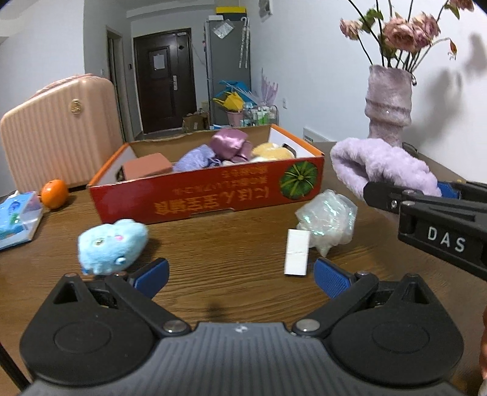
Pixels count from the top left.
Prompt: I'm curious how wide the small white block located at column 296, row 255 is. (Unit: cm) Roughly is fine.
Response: I'd say 2 cm.

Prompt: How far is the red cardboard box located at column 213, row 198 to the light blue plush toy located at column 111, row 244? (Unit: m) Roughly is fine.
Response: approx 0.14 m

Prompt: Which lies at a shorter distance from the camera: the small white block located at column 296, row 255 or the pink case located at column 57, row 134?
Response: The small white block, I think.

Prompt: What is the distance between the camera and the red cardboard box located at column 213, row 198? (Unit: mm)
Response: Around 291 mm.

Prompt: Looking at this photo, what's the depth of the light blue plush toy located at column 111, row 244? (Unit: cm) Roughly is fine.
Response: It's about 20 cm away.

